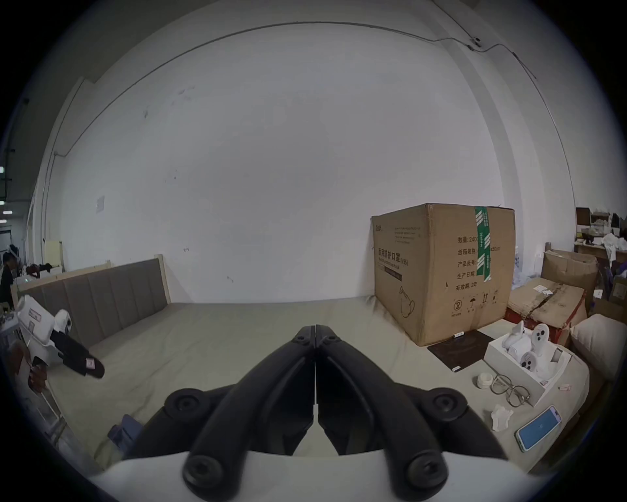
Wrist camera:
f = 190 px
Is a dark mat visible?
yep
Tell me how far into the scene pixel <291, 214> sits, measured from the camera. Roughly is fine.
110 cm
